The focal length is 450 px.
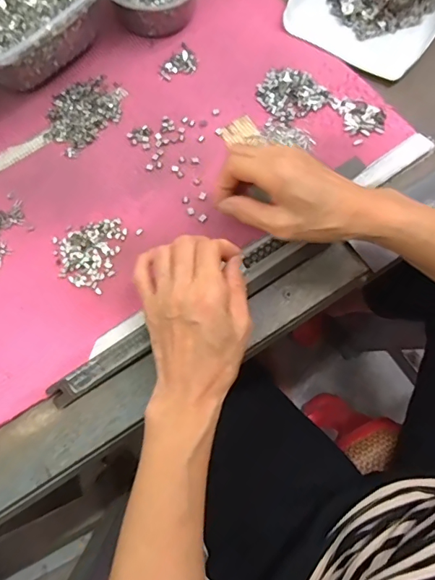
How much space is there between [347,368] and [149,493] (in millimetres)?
861

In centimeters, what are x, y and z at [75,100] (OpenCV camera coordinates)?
(-14.8, -19.7, 45.3)

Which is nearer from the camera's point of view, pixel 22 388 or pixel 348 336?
pixel 22 388

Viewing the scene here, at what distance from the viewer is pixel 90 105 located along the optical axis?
45.2cm

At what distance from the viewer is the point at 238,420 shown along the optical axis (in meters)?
0.564

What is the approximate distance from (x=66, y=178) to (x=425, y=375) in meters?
0.514

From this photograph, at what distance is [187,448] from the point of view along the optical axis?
1.015 feet

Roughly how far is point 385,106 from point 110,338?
0.352m

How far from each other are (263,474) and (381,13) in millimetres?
530

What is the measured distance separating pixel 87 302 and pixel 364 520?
12.62 inches

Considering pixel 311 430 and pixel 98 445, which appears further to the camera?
pixel 311 430

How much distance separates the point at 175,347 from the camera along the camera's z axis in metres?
0.323

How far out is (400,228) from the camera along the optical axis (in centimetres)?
33.6

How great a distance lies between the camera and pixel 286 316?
406 millimetres

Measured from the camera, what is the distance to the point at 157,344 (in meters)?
0.339

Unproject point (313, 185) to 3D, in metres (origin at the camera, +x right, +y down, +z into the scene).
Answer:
(0.070, -0.076, 0.332)

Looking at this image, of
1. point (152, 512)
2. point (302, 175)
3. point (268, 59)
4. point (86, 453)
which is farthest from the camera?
point (268, 59)

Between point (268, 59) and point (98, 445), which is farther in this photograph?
point (268, 59)

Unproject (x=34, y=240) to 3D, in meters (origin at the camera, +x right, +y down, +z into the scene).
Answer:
(-0.173, -0.046, 0.413)

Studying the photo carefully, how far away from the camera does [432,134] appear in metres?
0.458

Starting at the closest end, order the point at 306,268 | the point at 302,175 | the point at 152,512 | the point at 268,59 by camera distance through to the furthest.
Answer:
1. the point at 152,512
2. the point at 302,175
3. the point at 306,268
4. the point at 268,59

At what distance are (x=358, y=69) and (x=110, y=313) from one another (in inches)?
14.06

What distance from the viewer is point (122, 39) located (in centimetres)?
47.8
